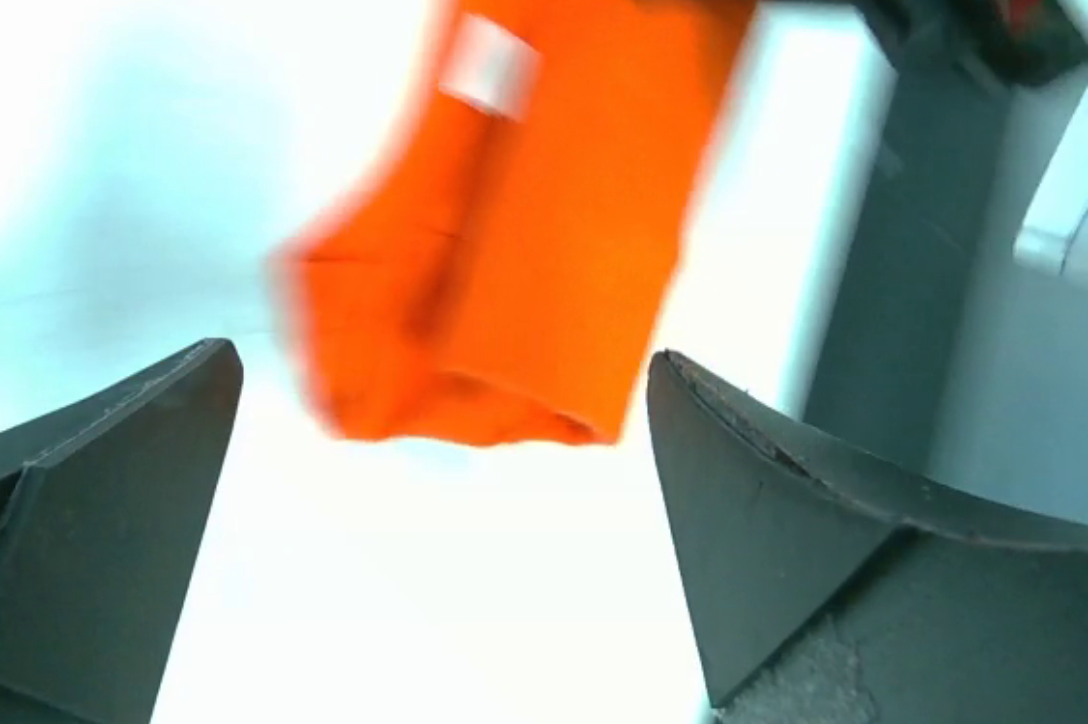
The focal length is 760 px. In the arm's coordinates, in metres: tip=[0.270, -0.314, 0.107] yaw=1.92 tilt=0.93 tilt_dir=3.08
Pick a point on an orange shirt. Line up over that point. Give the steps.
Orange shirt: at (476, 307)
Where the gripper would land: (305, 314)
Error right in the picture ~ 0.050 m
Error up in the picture ~ 0.001 m
Picture right, in the arm's axes = (cos(yaw), sin(yaw)) = (cos(1.92), sin(1.92)) = (-0.342, 0.940)
Picture up, in the arm's axes = (-sin(yaw), cos(yaw)) = (-0.940, -0.342)
Move = error right * picture right + error up * picture up = 0.050 * (-0.342, 0.940) + 0.001 * (-0.940, -0.342) = (-0.018, 0.047) m
Goal = tip + move = (0.270, -0.314) + (-0.018, 0.047) = (0.252, -0.267) m
Length of the move = sqrt((-0.018)**2 + 0.047**2) = 0.050 m
Lined up before the move (within 0.02 m)? 0.050 >= 0.02, so no
